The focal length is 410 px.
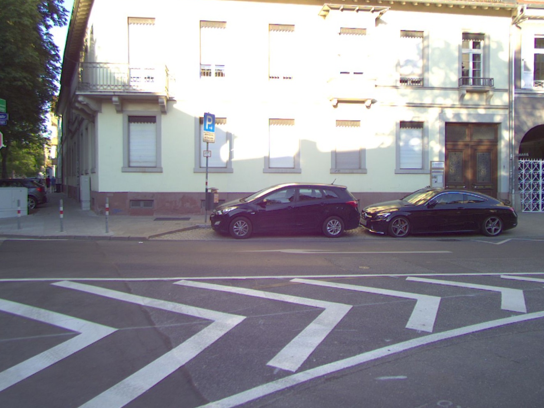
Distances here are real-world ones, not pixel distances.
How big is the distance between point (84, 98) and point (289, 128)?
7693 millimetres

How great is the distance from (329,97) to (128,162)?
8.13 meters

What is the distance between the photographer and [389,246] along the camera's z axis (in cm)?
994

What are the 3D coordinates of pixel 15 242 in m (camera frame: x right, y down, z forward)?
(-6.31, 0.91, 9.91)

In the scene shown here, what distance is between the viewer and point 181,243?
1006 cm

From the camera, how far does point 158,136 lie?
1532 cm

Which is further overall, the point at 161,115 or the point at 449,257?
the point at 161,115

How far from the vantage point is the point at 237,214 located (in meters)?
11.3

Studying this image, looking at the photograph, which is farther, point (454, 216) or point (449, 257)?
point (454, 216)

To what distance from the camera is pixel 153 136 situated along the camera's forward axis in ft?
50.7

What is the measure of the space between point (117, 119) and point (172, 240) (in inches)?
260

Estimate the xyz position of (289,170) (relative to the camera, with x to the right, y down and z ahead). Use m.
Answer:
(0.69, -1.28, 16.05)

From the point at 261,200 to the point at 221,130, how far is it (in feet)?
17.6

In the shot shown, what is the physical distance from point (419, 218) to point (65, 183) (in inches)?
1305

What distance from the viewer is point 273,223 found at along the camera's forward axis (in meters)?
11.5

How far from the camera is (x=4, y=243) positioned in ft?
32.2

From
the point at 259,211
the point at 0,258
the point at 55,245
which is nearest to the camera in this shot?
the point at 0,258

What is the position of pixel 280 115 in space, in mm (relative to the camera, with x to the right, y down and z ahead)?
(338, -3317, 15879)

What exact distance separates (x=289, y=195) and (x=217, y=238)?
9.56 ft

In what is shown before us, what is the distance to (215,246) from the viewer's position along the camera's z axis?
9.71 m

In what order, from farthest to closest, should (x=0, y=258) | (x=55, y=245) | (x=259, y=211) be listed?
(x=259, y=211)
(x=55, y=245)
(x=0, y=258)

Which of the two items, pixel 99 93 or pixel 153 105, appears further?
pixel 153 105

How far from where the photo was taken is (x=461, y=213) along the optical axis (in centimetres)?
1215
